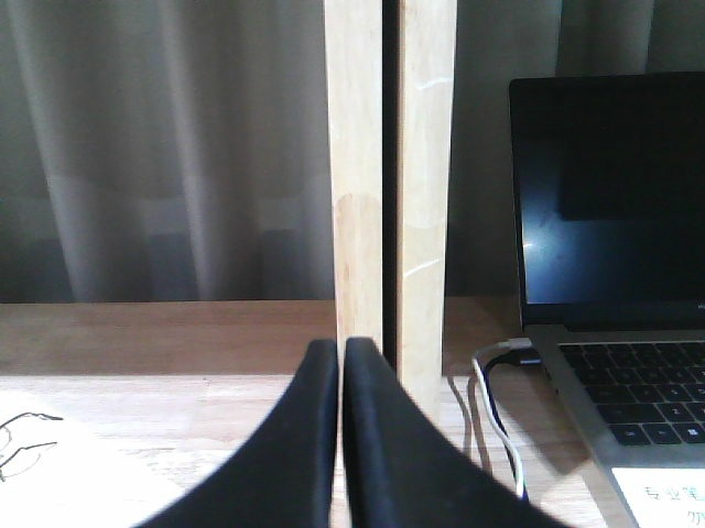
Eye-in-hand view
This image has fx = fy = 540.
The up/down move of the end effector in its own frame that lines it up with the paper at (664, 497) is 16.4 cm down.
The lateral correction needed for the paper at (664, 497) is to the right.
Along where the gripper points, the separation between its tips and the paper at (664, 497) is 11.6 cm.
